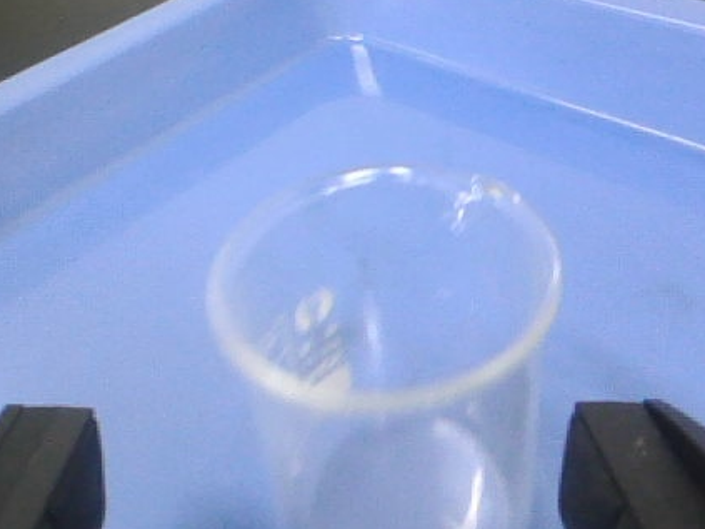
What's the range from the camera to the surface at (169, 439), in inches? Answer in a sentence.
The surface at (169, 439) lies at roughly 6.5 inches from the camera.

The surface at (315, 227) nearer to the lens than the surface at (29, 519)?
no

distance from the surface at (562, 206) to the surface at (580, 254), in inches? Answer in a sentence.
The surface at (562, 206) and the surface at (580, 254) are 0.7 inches apart.

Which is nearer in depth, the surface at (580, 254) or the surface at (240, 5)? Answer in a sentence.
The surface at (580, 254) and the surface at (240, 5) differ in depth, and the closer of them is the surface at (580, 254).

